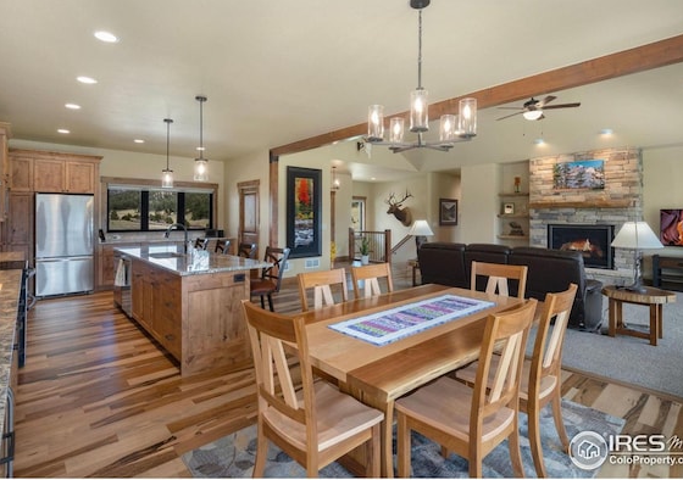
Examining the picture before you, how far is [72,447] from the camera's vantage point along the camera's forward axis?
2.09 metres

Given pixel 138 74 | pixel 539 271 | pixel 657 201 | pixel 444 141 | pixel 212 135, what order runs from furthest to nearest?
1. pixel 657 201
2. pixel 212 135
3. pixel 539 271
4. pixel 138 74
5. pixel 444 141

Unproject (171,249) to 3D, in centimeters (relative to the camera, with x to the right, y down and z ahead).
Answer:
(-246, 13, 527)

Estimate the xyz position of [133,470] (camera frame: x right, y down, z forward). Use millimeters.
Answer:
(-1089, 1205, 1921)

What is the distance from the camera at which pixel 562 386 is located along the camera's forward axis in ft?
9.67

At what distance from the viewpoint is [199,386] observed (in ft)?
9.42

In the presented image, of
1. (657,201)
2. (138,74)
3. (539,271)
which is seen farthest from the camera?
(657,201)

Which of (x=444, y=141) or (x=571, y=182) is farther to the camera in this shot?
(x=571, y=182)

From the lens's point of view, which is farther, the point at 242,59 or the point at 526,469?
the point at 242,59

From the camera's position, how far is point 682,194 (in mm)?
6838

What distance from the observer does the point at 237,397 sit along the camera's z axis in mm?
2714

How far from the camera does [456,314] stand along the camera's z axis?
222cm

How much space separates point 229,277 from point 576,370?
306 centimetres

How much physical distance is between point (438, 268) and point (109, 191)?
19.8ft

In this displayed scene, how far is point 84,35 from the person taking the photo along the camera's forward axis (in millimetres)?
2559

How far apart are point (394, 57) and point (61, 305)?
553 centimetres

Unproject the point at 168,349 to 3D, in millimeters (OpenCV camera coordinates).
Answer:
(-1591, 1000, 3369)

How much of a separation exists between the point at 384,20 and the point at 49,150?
6.39m

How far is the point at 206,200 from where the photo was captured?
806 centimetres

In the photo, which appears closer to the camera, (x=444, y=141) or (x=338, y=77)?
(x=444, y=141)

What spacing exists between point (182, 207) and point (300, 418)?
7.11m

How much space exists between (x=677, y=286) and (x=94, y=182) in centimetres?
1015

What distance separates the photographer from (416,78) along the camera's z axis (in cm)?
344
